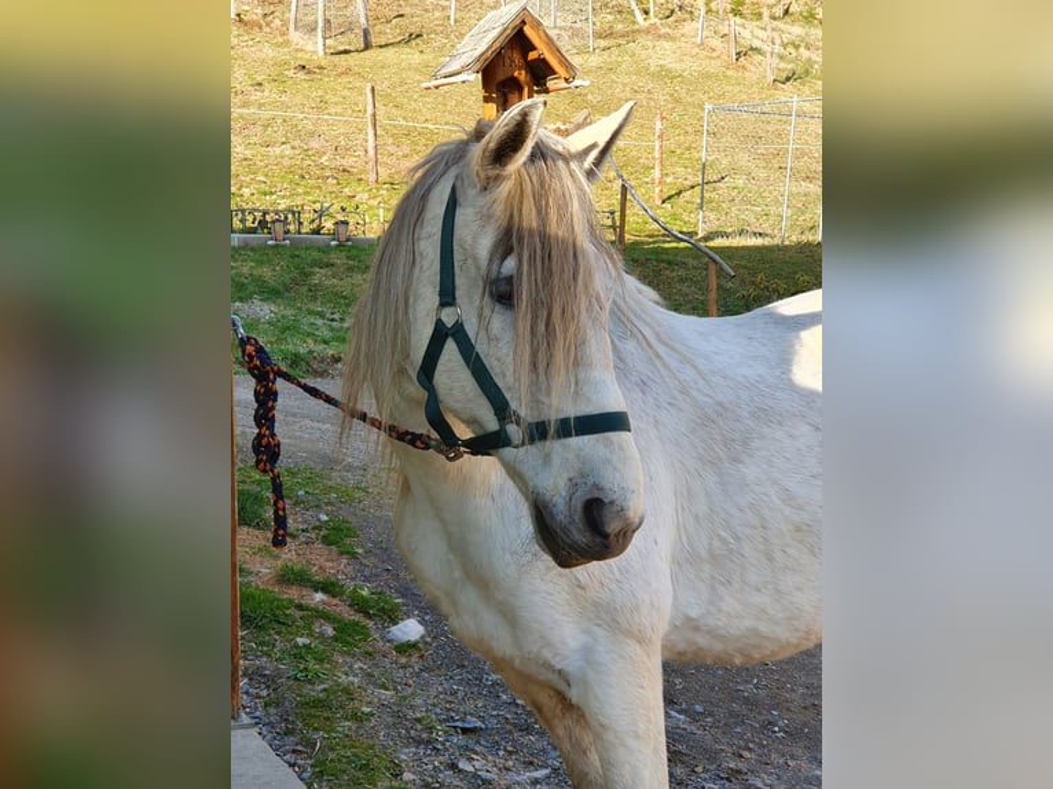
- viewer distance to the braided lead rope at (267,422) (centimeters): 191
